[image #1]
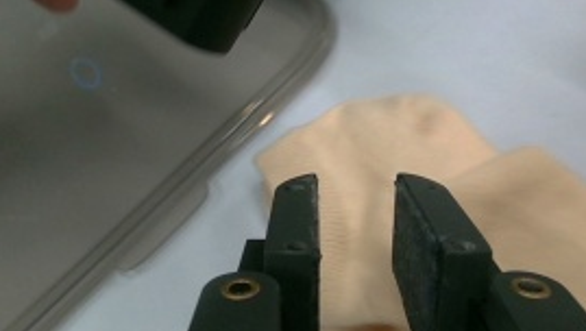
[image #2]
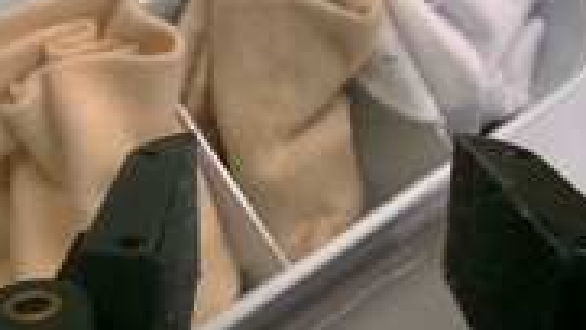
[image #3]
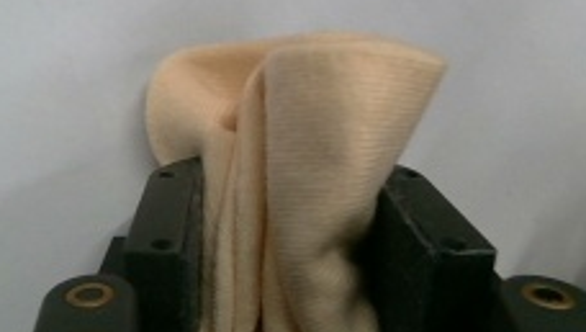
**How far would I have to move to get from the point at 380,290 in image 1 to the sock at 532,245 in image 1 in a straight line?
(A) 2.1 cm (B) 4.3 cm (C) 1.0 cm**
(B) 4.3 cm

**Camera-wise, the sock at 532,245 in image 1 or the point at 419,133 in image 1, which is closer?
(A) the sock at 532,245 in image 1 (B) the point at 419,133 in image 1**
(A) the sock at 532,245 in image 1

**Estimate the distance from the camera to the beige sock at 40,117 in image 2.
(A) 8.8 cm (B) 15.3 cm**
(B) 15.3 cm

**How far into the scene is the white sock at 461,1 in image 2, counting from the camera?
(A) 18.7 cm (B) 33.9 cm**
(A) 18.7 cm

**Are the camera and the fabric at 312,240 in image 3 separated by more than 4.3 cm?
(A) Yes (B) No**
(A) Yes

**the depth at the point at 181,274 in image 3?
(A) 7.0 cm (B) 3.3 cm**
(A) 7.0 cm

